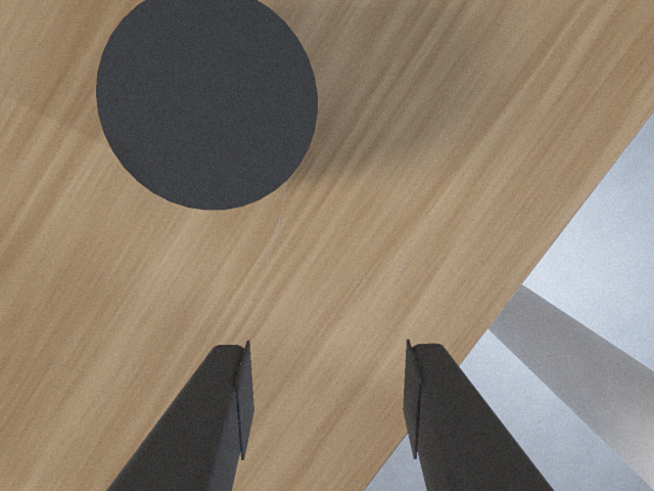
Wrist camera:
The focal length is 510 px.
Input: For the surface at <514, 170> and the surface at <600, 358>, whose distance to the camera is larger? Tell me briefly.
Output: I'd go with the surface at <600, 358>.
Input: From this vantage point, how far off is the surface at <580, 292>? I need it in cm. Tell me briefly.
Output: Depth: 95.0 centimetres.
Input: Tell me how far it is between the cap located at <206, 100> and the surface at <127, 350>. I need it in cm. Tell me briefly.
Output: Estimated: 9.4 centimetres.
